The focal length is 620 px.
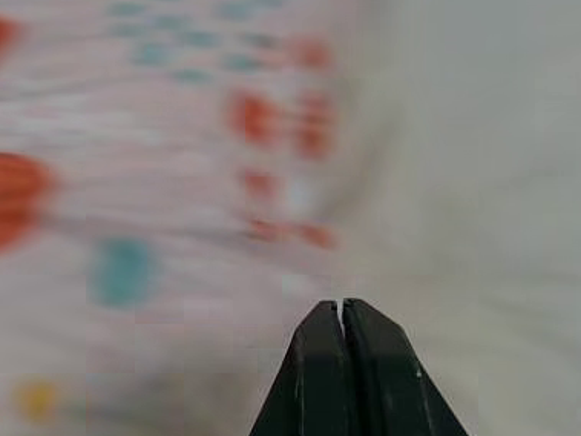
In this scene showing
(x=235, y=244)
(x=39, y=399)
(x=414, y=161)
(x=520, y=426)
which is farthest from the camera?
(x=414, y=161)

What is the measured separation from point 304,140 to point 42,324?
172 mm

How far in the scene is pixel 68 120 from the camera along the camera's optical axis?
0.920 ft

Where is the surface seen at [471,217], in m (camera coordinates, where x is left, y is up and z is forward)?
(-0.126, 0.001, 0.434)

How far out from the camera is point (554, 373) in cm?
37.1

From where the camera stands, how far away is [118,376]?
228 mm

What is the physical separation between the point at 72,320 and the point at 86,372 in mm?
21

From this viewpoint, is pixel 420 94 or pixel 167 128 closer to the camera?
pixel 167 128

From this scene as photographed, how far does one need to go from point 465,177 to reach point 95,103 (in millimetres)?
274

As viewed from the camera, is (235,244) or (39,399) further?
(235,244)

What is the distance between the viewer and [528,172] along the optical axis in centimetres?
45.3

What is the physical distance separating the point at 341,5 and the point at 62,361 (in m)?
0.290

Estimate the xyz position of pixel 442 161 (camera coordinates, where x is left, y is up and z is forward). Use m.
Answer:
(-0.111, 0.041, 0.461)

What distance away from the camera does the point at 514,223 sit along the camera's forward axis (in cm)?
43.0

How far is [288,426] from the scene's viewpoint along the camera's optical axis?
3.05 inches

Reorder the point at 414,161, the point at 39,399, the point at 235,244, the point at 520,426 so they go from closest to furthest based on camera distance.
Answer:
the point at 39,399
the point at 235,244
the point at 520,426
the point at 414,161

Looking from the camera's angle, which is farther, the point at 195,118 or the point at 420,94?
the point at 420,94

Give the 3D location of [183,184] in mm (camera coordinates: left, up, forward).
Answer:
(47, 14, 269)

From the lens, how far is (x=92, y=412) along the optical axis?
0.725ft

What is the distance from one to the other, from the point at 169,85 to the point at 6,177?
0.279 ft

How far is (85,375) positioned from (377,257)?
0.239 metres

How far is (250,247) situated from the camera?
0.268m

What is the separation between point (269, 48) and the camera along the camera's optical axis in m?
0.327
